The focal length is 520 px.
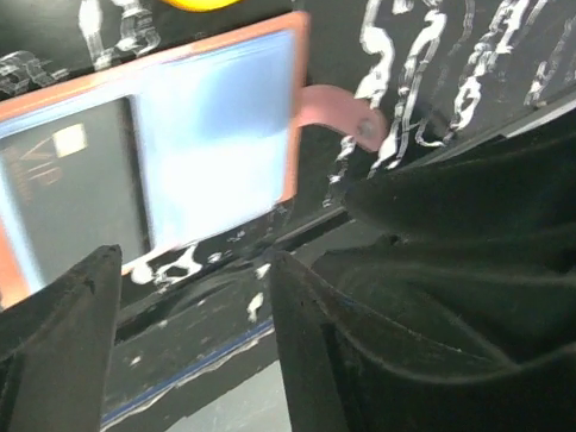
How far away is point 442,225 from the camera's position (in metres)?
0.200

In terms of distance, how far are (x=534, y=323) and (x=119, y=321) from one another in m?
0.200

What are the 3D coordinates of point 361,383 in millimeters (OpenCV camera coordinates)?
(9, 21, 67)

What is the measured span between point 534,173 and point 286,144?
11.5 cm

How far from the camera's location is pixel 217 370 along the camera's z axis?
1.203ft

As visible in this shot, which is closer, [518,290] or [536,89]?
[518,290]

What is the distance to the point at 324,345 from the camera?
0.086 m

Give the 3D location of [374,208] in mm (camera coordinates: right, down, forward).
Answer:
(33, -3, 215)

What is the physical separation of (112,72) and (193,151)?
0.176ft

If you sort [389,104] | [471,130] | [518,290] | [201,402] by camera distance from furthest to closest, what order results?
[471,130] → [201,402] → [389,104] → [518,290]

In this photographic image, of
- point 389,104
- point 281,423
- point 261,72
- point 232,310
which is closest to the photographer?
point 261,72

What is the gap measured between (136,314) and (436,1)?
237 mm

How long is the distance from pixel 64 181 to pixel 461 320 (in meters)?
0.146

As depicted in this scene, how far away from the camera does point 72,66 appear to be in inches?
6.72

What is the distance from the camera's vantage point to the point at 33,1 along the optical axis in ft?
0.491

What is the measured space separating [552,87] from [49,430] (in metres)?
0.484

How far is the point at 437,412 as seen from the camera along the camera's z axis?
5.0cm

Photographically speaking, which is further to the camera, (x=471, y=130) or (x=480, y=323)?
(x=471, y=130)

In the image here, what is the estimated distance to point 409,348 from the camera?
0.082m

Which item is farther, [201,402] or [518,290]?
[201,402]

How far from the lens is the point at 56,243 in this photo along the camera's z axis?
200 millimetres

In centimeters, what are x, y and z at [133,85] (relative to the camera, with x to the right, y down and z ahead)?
(-5.8, -5.0, 18.7)

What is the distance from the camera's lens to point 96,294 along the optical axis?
0.109 m
